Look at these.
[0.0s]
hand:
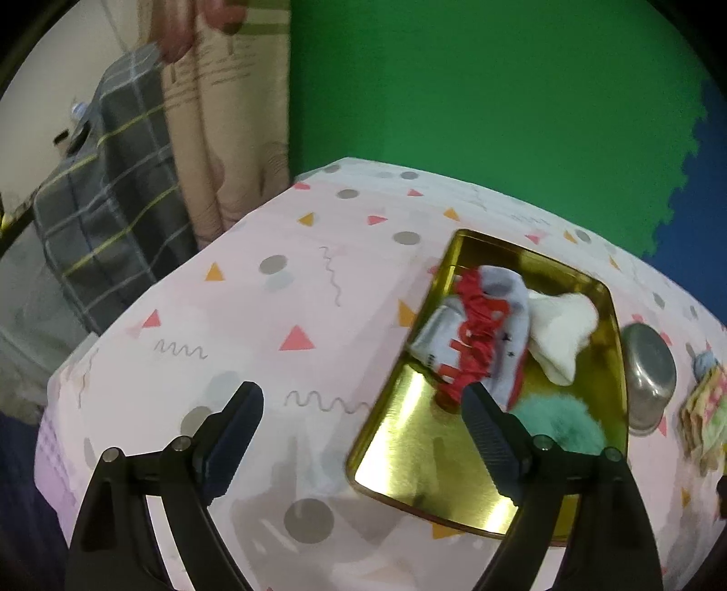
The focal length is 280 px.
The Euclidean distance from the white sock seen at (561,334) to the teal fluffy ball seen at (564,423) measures 7.0 cm.
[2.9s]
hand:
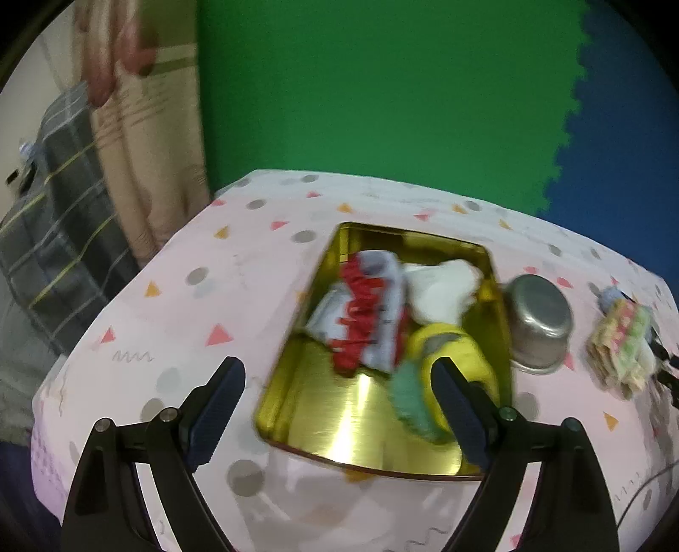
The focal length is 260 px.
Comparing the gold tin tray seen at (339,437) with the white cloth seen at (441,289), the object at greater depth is the white cloth.
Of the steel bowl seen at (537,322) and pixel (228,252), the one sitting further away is pixel (228,252).
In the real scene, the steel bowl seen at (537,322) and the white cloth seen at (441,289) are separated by 10.7 cm, point to point.
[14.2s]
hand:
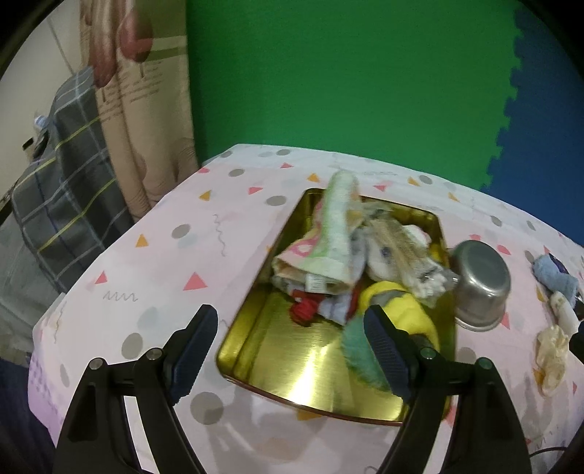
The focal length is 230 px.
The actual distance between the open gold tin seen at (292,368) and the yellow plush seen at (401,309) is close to 10.4 cm.
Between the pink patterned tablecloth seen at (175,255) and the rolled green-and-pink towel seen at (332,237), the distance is 21.1 cm.
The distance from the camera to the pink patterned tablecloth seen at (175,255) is 27.2 cm.
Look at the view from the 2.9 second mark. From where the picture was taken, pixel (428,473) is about 15.5 cm away.
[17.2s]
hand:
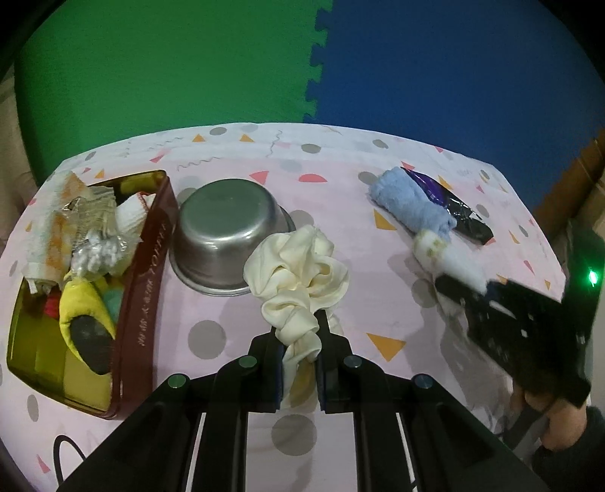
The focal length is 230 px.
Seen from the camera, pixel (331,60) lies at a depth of 30.1 cm.
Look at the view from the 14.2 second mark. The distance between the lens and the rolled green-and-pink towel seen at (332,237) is 17.7 cm.
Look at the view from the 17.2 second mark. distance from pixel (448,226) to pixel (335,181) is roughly 15.4 cm
